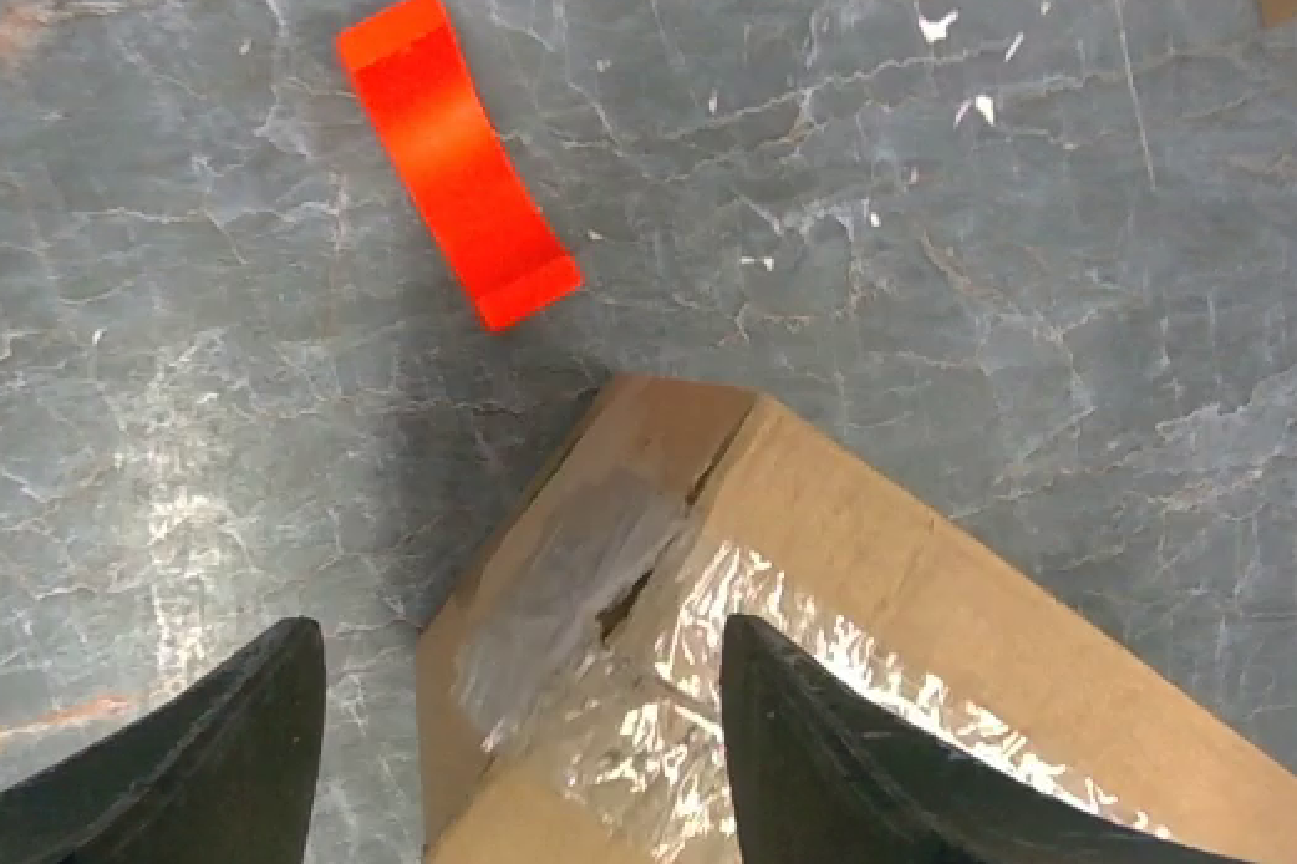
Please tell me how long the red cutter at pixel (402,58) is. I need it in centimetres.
The object referred to as the red cutter at pixel (402,58) is roughly 7.5 centimetres long.
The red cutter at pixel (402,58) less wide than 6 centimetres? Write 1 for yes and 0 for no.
1
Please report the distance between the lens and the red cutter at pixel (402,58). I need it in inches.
In camera coordinates, the red cutter at pixel (402,58) has a depth of 9.7 inches.
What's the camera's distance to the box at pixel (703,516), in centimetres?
Along the camera's viewing axis, the box at pixel (703,516) is 16.9 centimetres out.
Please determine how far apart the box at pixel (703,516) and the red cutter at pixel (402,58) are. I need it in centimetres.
The segment joining the box at pixel (703,516) and the red cutter at pixel (402,58) has a length of 14.2 centimetres.
